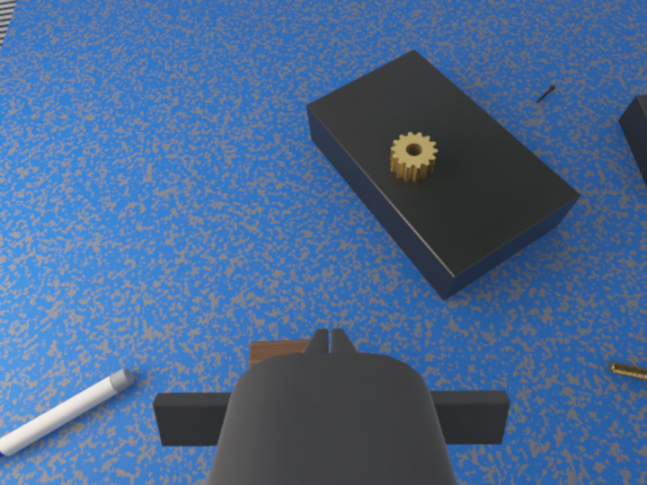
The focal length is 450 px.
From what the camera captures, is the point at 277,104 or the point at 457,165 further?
the point at 277,104

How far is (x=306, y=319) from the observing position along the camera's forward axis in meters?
0.349

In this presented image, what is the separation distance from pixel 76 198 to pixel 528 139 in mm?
427

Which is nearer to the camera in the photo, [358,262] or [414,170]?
[414,170]

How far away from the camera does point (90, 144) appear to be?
45.4cm

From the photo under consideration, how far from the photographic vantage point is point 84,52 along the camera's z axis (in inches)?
20.61

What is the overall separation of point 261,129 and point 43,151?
0.735 ft

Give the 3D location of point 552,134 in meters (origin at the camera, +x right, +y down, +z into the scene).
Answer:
(0.212, -0.100, 0.413)

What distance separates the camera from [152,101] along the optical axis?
47.6cm

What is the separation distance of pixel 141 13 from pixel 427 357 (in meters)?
0.524

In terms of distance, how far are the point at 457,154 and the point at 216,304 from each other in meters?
0.227

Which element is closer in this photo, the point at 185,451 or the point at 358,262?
the point at 185,451

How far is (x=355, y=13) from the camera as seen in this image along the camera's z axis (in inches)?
20.35

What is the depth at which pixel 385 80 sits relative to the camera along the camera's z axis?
39.8 centimetres

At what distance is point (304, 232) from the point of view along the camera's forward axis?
1.266ft

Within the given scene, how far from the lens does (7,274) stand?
1.279 ft

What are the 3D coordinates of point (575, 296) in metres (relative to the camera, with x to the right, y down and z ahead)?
(0.192, 0.041, 0.340)
